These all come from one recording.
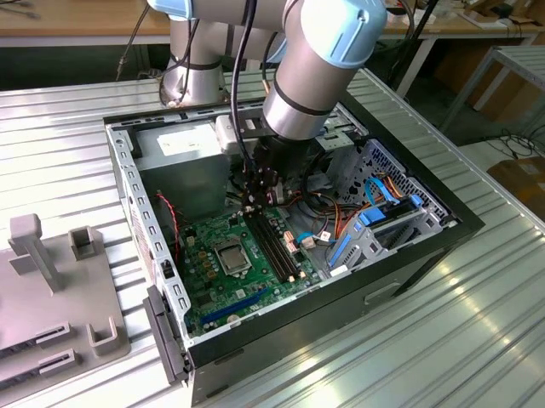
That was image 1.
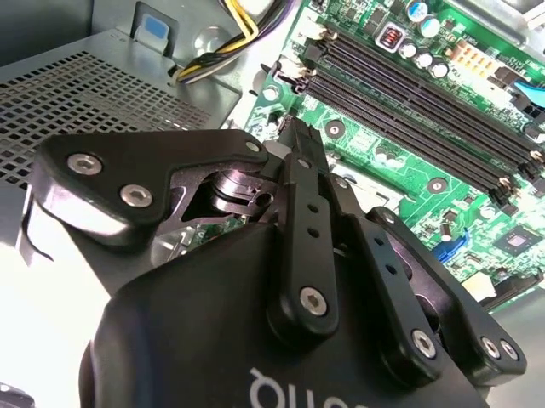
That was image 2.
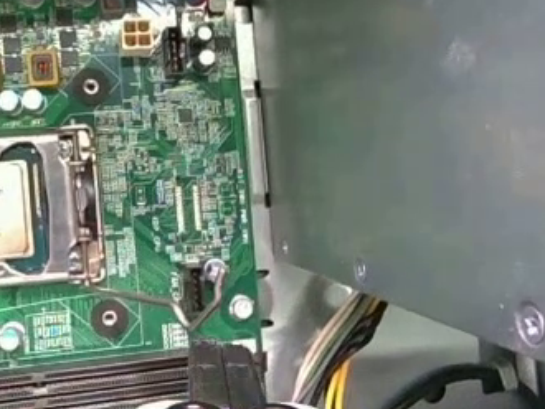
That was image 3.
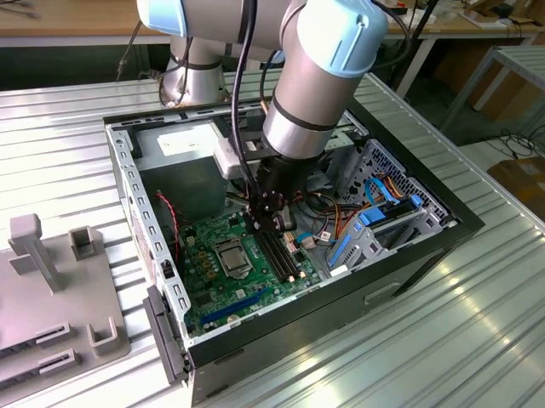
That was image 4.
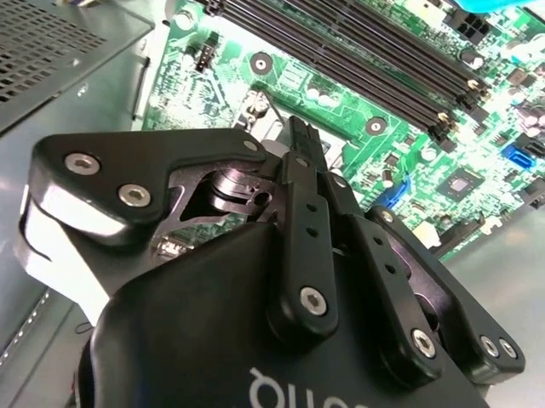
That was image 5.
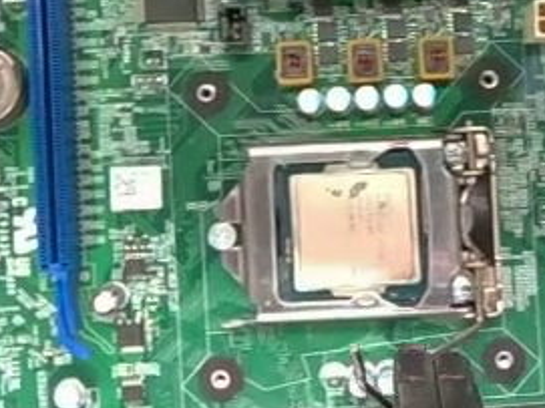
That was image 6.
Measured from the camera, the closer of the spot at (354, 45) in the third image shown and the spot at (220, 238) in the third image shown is the spot at (354, 45) in the third image shown.
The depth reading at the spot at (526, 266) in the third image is 4.0 inches.
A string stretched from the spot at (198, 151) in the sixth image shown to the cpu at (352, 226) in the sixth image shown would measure 1.8 inches.
